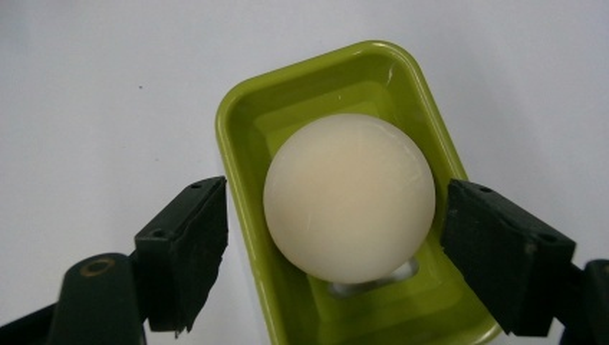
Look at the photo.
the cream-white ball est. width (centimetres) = 7
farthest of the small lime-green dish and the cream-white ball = small lime-green dish
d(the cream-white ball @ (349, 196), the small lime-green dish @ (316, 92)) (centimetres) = 6
